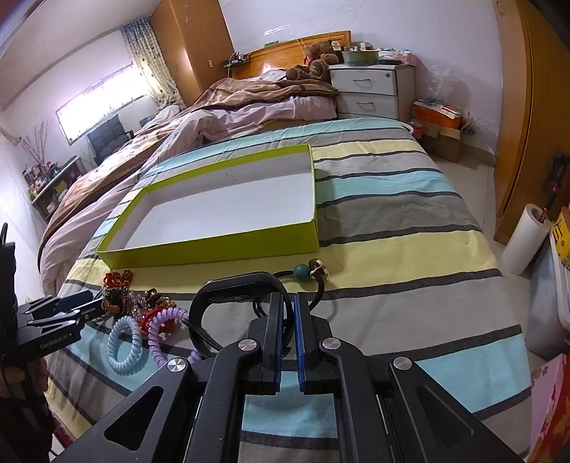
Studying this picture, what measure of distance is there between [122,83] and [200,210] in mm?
3118

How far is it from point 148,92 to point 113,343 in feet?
10.414

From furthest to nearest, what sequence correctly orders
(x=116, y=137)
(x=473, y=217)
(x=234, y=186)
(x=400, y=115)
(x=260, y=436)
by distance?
(x=116, y=137) → (x=400, y=115) → (x=234, y=186) → (x=473, y=217) → (x=260, y=436)

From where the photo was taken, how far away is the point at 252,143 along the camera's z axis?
41.5cm

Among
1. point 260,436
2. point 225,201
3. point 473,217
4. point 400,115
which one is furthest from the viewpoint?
point 400,115

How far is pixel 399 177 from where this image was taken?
0.234 metres

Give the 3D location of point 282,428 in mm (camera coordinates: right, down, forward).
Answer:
(-2, 111, 93)

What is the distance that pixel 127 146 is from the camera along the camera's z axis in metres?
1.501

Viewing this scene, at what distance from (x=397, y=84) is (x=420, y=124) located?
30.2 centimetres

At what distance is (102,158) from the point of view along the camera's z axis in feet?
6.065

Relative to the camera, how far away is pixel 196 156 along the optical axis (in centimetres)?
44.7

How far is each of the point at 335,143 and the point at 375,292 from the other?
0.260 metres

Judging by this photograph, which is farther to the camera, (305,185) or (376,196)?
(305,185)

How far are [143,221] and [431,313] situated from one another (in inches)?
14.64

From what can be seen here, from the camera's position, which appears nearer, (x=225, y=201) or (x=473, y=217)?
(x=473, y=217)

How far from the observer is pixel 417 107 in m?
1.030

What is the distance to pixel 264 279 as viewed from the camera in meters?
0.126

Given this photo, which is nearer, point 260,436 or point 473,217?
point 260,436

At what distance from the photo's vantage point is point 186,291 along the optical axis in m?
0.188

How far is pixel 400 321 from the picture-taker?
12.6 centimetres

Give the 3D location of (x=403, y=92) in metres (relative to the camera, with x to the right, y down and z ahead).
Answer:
(0.639, -0.769, 0.953)

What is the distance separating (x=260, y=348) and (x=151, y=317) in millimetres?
125

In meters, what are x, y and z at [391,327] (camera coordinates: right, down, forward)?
(0.069, 0.061, 0.126)
